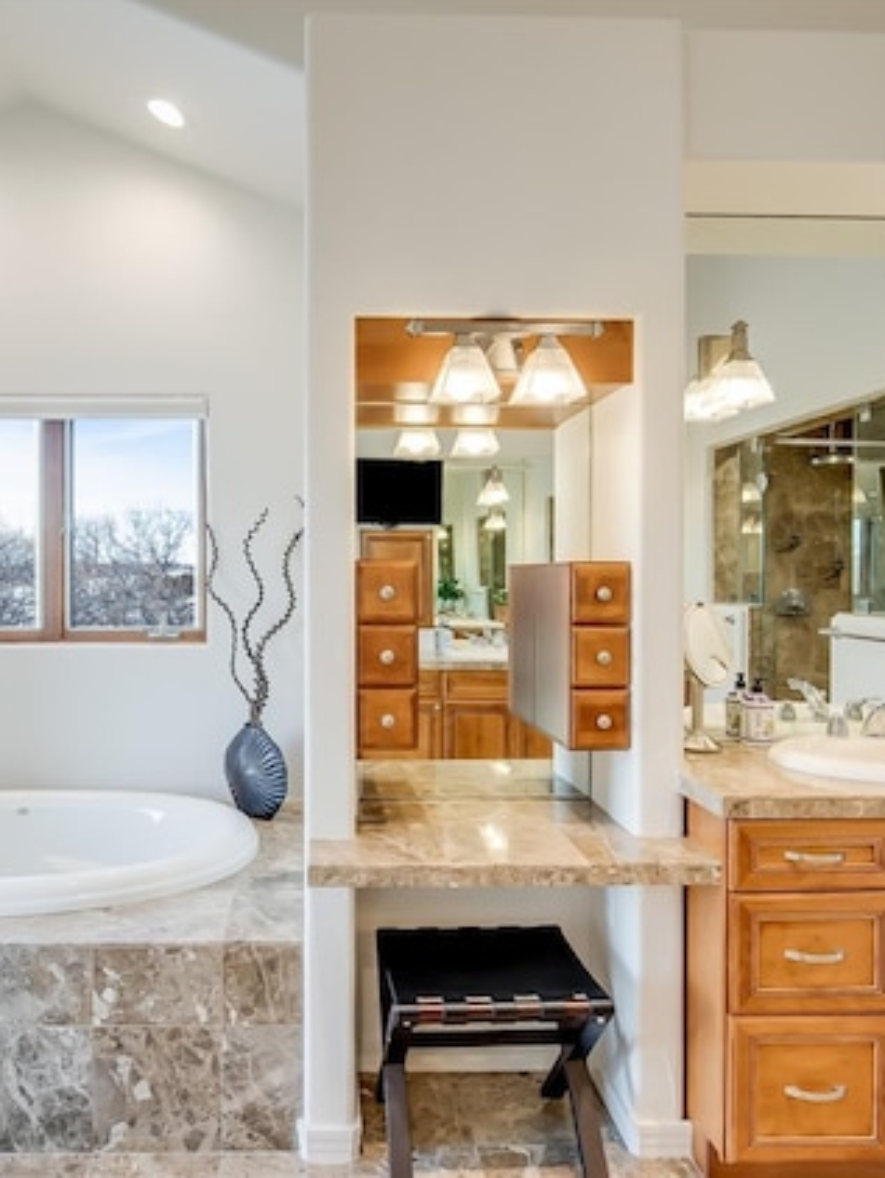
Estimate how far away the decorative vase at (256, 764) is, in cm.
316.4
